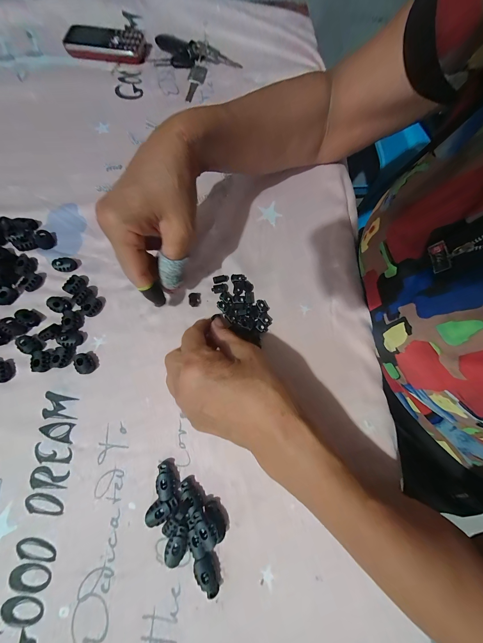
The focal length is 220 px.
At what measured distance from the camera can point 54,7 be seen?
1.160 ft

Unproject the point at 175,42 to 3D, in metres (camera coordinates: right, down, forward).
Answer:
(-0.109, -0.463, 0.367)

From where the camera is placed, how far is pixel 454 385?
0.552 ft

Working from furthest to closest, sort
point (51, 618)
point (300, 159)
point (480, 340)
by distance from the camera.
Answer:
point (300, 159) > point (51, 618) > point (480, 340)

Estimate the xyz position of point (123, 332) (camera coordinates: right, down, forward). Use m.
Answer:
(-0.130, 0.013, 0.245)

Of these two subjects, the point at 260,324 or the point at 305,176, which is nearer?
the point at 260,324

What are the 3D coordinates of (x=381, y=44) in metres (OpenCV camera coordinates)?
(0.121, -0.239, 0.191)

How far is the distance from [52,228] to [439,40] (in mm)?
405

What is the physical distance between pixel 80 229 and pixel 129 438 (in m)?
0.254

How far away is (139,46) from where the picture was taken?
0.357 metres

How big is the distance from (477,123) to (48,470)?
448 millimetres

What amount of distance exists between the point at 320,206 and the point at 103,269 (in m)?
0.283

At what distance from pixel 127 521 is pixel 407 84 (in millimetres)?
452

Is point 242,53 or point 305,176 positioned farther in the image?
point 242,53

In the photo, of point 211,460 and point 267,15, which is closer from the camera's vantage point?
point 211,460

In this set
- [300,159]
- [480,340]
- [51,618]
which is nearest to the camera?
[480,340]

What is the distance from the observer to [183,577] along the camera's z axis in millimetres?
188

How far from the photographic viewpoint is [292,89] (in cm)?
22.3

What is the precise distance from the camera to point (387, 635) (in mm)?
179

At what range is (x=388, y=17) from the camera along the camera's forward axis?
474 mm

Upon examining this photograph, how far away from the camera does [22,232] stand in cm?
26.3

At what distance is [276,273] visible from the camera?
260mm

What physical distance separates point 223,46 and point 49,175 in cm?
34.7
